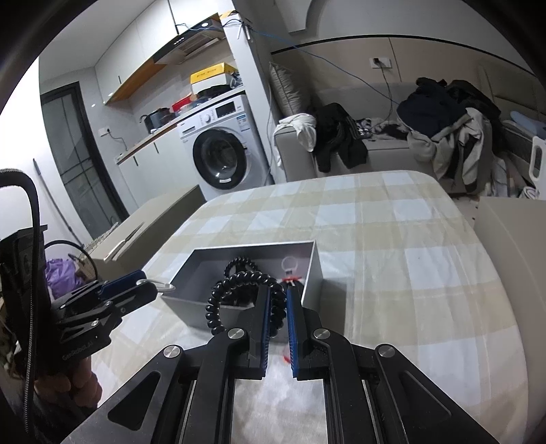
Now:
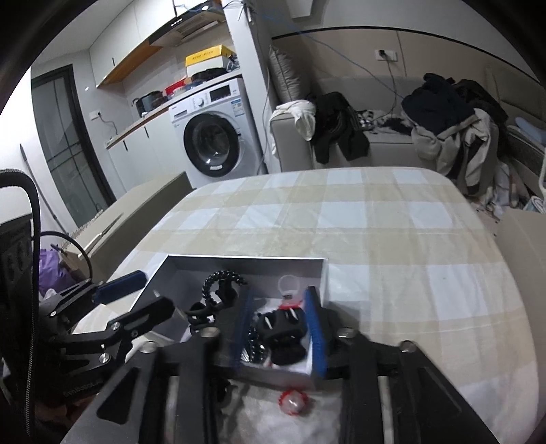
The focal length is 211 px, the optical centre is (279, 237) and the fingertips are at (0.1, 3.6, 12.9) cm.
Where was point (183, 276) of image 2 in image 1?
[206, 267]
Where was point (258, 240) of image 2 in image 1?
[267, 238]
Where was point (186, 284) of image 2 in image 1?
[208, 274]
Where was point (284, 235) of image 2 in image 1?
[287, 233]
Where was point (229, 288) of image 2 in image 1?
[244, 269]
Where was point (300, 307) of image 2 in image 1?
[298, 281]
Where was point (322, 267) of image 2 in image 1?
[313, 247]
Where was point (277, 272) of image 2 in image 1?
[281, 255]
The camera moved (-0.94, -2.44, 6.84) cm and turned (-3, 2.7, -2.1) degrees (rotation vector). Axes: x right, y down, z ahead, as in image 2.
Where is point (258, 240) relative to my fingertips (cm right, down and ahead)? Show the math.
In image 1: (267, 238)
Lens distortion: small
Without the rotation = (267, 238) rotated by (3, -2.7, 2.1) degrees = (257, 226)
Shift in y = 226 - 240 = -14 px
Pixels from centre = 226 - 237 = -11 px
Depth = (focal length × move down - pixels from centre × move ahead) / shift = (211 × (-2.44) - (-11) × 6.84) / (-14) = (-514.84 - (-75.24)) / (-14) = -439.6 / (-14) = 31.4 cm
Right of the camera = (x - centre x) × depth / focal length = (258 - 279) × 31.4 / 211 = -3.1 cm
Down from the camera = (y - centre y) × depth / focal length = (240 - 237) × 31.4 / 211 = 0.4 cm
From the fingertips = (right, down, depth) - fingertips = (-3.1, 0.4, 31.4) - (0.1, 3.6, 12.9) = (-3.2, -3.2, 18.5) cm
Between the fingers? no
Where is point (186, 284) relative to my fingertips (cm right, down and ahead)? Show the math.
In image 1: (208, 274)
Lens distortion: too large to triangulate
Estimated depth ≈ 24.5 cm
Right of the camera ≈ -11.9 cm
Down from the camera ≈ 6.1 cm
From the fingertips = (right, down, depth) - fingertips = (-11.9, 6.1, 24.5) - (0.1, 3.6, 12.9) = (-12.0, 2.5, 11.6) cm
Between the fingers? no
